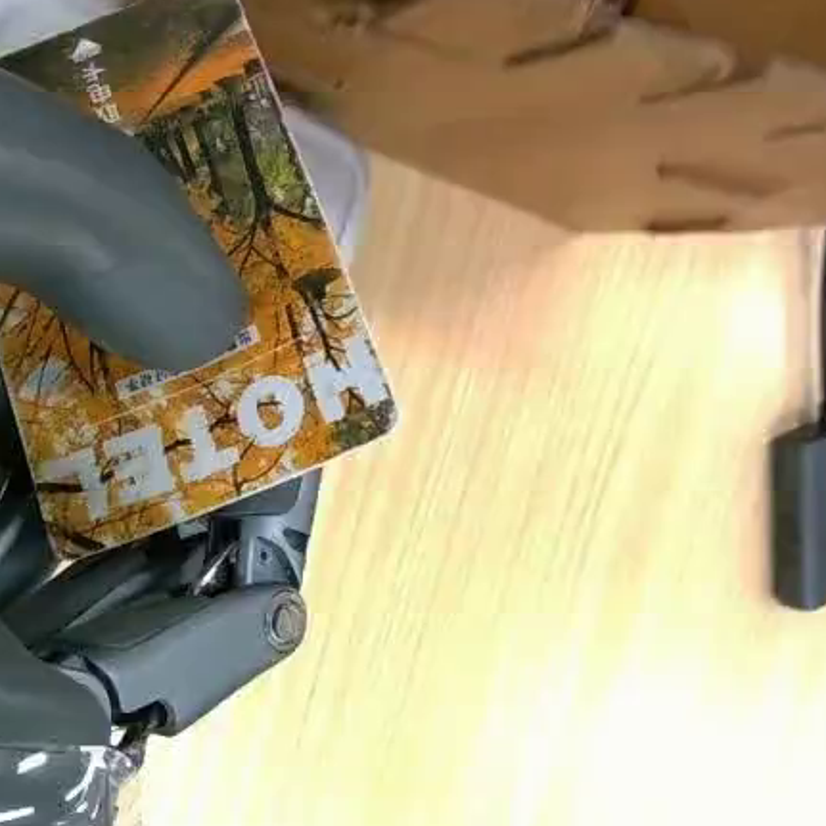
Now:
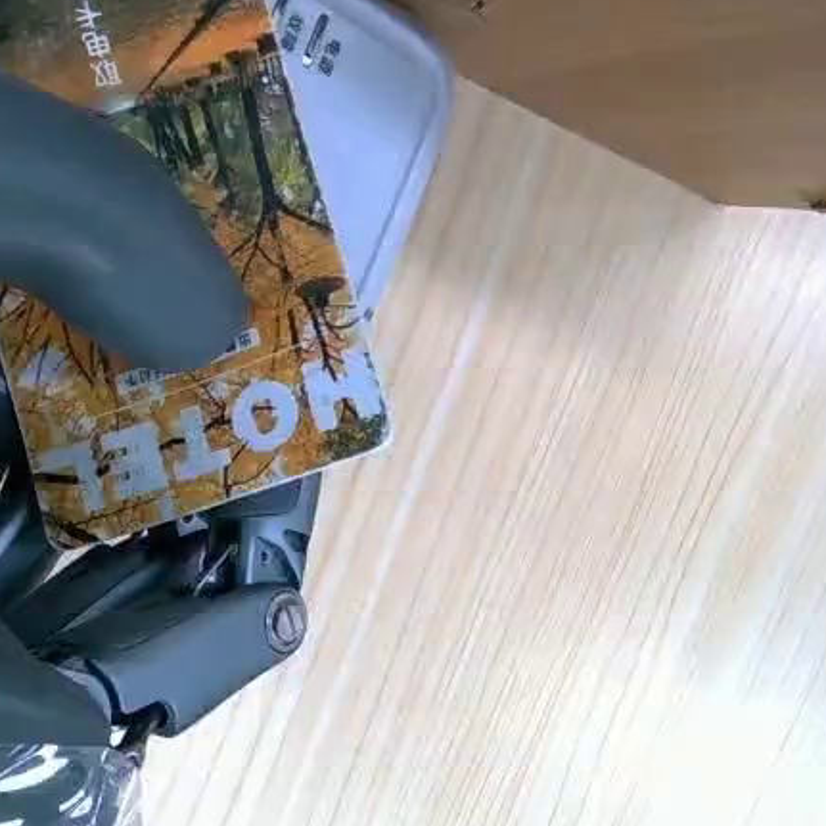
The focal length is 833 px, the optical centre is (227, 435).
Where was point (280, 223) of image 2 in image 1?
moved
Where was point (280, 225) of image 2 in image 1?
moved
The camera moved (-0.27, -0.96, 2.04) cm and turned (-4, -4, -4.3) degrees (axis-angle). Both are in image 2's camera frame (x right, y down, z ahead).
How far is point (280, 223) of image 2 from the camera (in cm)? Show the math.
Match in image 1: it moved, so can't triangulate
Depth ≈ 12.0 cm
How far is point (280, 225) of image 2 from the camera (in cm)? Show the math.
Match in image 1: it moved, so can't triangulate
Depth ≈ 12.0 cm
